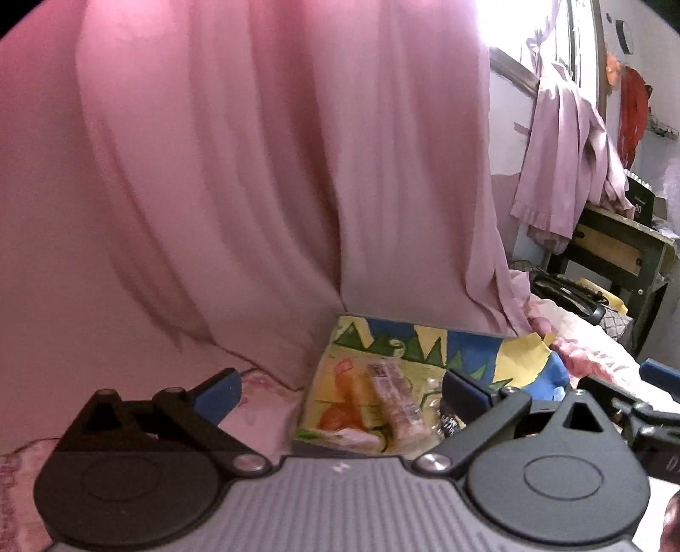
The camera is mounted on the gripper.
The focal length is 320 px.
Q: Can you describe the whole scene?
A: A dark gripper reaches toward a colourful open box or tray holding a few small items, set on patterned pinkish fabric. A large pink cloth hangs behind it. To the right are a bright window, a draped pink cloth and a dark piece of furniture with clutter around it.
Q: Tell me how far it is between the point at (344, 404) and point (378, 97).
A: Approx. 0.39 metres
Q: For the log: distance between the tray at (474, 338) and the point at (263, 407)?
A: Approx. 0.34 metres
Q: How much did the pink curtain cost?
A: The photo can't show what the curtain cost, so I can't tell.
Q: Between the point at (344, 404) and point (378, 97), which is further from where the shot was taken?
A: Point (378, 97)
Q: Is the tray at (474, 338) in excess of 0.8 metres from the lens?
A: No
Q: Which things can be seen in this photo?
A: In view are a dark two-jawed gripper, hanging pink cloth, a colourful box or tray with small items inside, patterned fabric, a window, a dark piece of furniture and a red cloth hanging on the wall.
